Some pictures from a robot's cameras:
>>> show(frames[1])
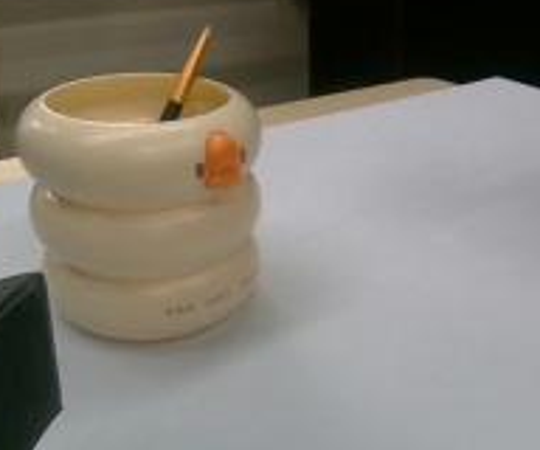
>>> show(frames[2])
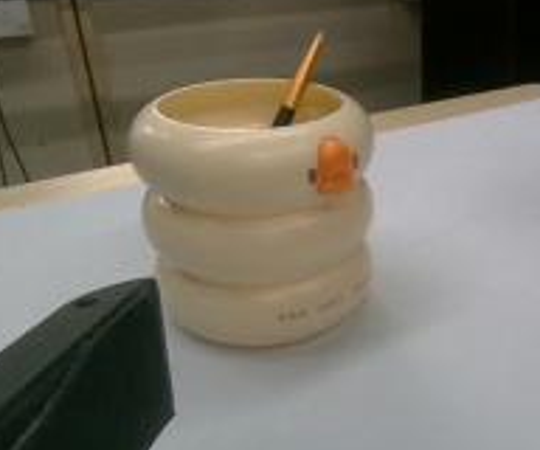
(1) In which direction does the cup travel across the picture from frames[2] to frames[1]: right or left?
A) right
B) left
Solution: B) left
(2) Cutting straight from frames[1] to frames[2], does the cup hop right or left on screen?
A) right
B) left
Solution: A) right
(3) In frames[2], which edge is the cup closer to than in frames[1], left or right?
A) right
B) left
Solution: A) right
